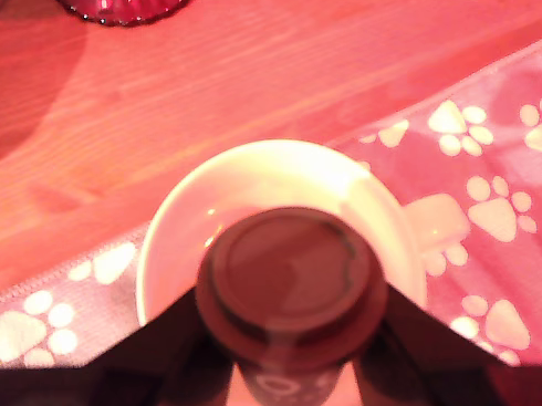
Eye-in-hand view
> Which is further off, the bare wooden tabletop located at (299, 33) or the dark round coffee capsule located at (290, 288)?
Of the bare wooden tabletop located at (299, 33) and the dark round coffee capsule located at (290, 288), the one sitting further away is the bare wooden tabletop.
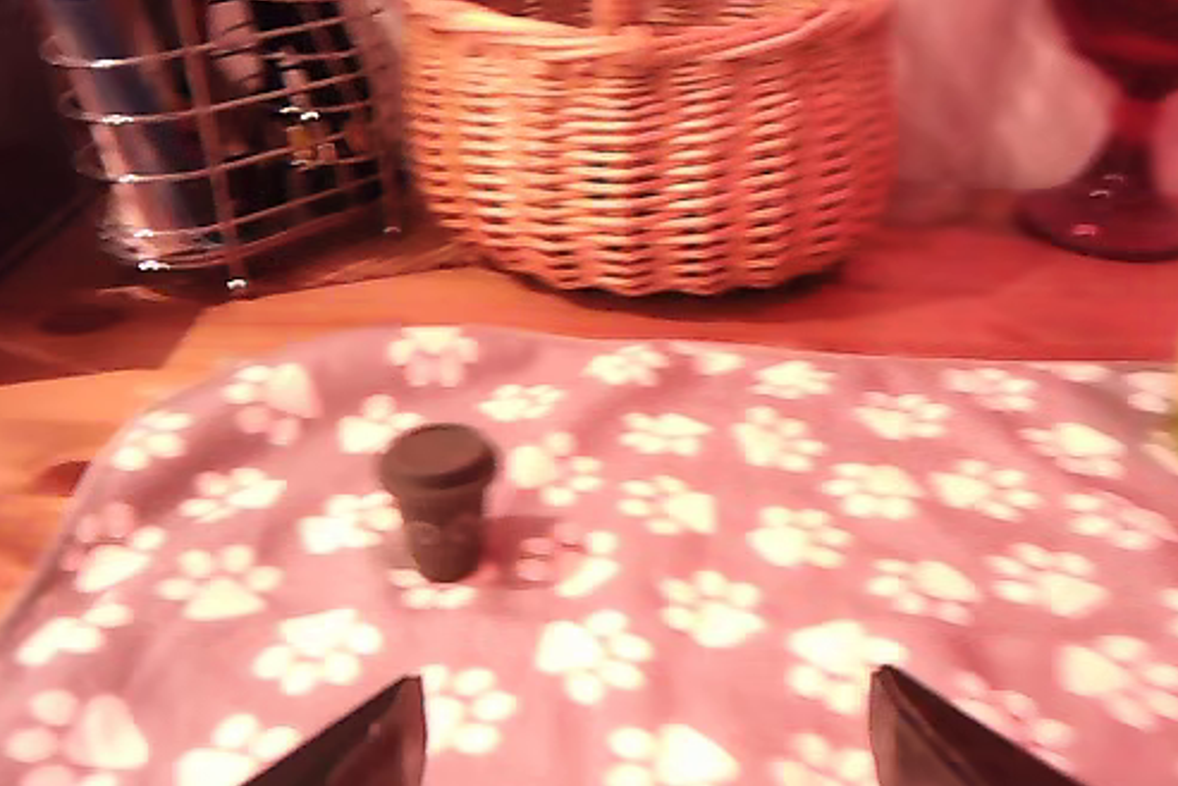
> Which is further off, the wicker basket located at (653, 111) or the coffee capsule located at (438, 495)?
Of the wicker basket located at (653, 111) and the coffee capsule located at (438, 495), the one sitting further away is the wicker basket.
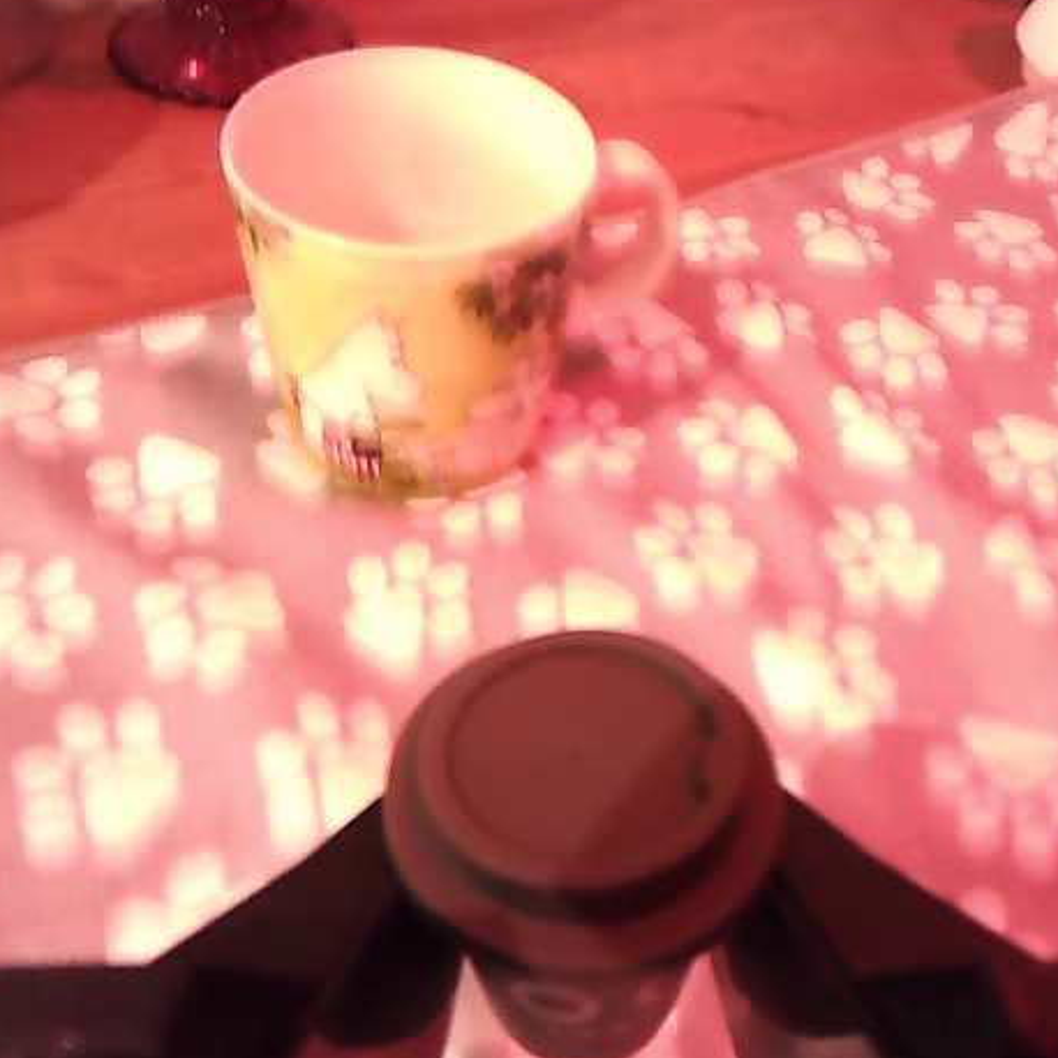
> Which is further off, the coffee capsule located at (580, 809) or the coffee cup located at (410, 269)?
Of the coffee capsule located at (580, 809) and the coffee cup located at (410, 269), the one sitting further away is the coffee cup.
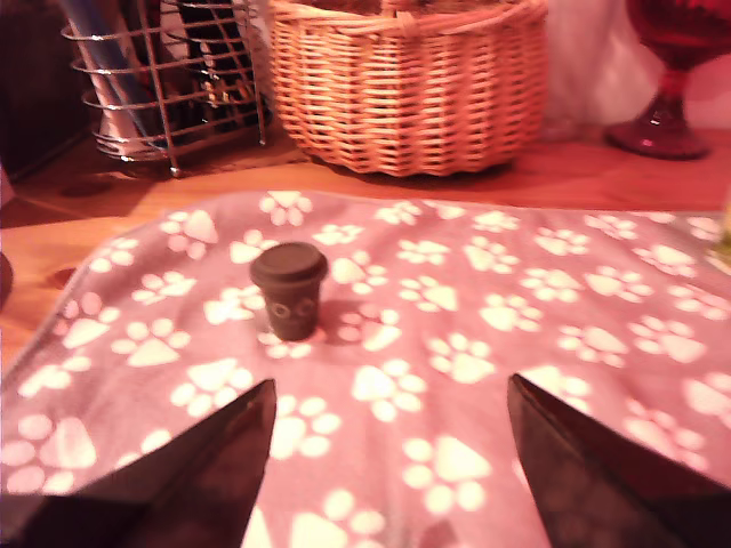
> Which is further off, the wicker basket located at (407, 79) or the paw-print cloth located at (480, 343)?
Of the wicker basket located at (407, 79) and the paw-print cloth located at (480, 343), the one sitting further away is the wicker basket.
